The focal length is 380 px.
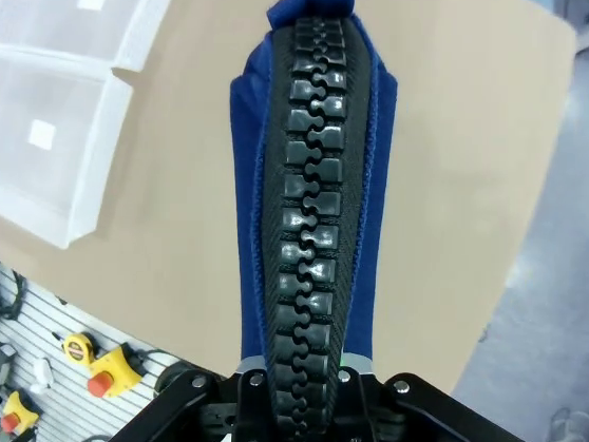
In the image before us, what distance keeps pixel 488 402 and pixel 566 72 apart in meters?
1.408

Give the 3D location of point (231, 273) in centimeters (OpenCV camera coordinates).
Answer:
(-7.5, 6.3, 45.1)

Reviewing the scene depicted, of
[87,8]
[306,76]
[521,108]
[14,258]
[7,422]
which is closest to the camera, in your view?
[306,76]

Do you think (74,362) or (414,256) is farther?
(74,362)

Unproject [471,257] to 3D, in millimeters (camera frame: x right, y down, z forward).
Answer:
(208, 43, 418)

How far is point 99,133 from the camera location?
0.392m

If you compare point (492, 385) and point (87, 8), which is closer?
point (87, 8)

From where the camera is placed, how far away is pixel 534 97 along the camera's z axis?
385 mm

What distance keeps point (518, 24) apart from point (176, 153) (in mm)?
454

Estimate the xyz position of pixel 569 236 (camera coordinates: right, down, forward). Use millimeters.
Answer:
(1063, 56, 1217)

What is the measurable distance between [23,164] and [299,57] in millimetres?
563

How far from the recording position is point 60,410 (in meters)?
0.672

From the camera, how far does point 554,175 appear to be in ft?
3.947

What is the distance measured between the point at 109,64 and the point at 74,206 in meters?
0.161

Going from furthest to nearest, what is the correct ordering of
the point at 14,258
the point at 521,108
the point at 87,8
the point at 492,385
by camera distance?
1. the point at 492,385
2. the point at 14,258
3. the point at 87,8
4. the point at 521,108

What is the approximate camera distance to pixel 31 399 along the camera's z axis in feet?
2.228

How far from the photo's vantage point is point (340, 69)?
0.249 feet

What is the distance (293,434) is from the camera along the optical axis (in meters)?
0.083

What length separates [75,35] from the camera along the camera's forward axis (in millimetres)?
435

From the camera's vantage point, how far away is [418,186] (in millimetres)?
416

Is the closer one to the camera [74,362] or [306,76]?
[306,76]

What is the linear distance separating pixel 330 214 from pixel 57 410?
0.915m

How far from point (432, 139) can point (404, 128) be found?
0.034m
